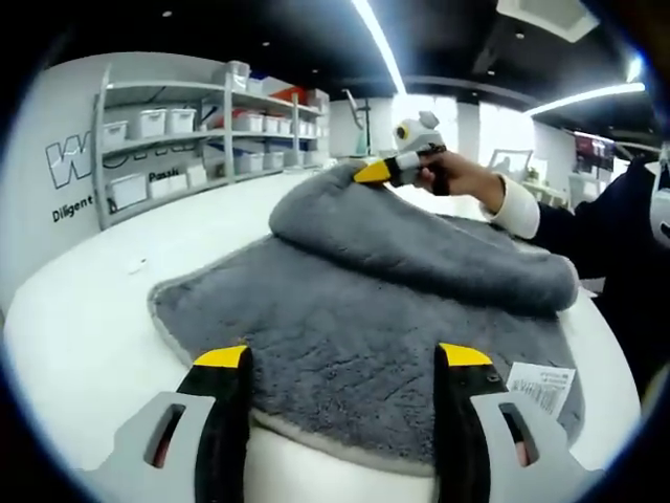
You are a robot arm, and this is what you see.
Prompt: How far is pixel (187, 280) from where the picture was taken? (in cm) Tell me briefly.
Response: Pixel (187, 280) lies at roughly 17.2 cm from the camera.

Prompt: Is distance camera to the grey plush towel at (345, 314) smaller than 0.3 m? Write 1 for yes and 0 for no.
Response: 1

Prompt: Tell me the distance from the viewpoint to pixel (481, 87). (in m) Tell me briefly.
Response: Pixel (481, 87) is at a depth of 3.256 m.

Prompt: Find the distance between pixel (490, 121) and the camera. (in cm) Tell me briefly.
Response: Seen from the camera, pixel (490, 121) lies at a depth of 398.0 cm.

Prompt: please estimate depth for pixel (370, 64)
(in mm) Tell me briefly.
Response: In this image, the depth of pixel (370, 64) is roughly 3278 mm.

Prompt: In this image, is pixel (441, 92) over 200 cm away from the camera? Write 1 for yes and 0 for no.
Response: 1

